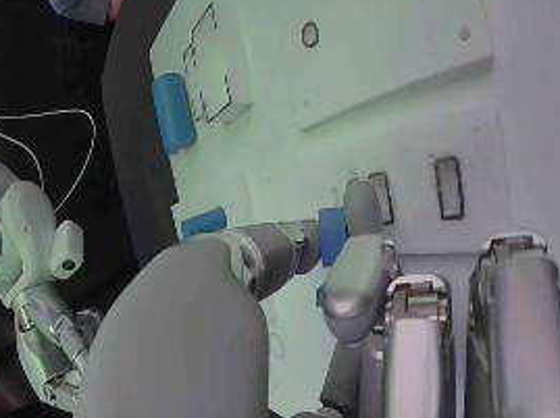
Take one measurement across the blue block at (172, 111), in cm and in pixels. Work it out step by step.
True size ~ 6.2 cm
Endpoints: (165, 76), (181, 149)
Size in pixels = sqrt((181 - 165)**2 + (149 - 76)**2) = 75 px
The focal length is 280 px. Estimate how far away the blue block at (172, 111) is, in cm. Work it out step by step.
Distance = focal length * true size / size in pixels = 280 * 6.2 / 75 = 23.1 cm
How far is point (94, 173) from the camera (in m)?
0.681
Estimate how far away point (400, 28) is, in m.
0.111
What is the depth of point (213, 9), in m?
0.170
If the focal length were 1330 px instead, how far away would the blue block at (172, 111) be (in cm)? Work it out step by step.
Distance = focal length * true size / size in pixels = 1330 * 6.2 / 75 = 109.9 cm
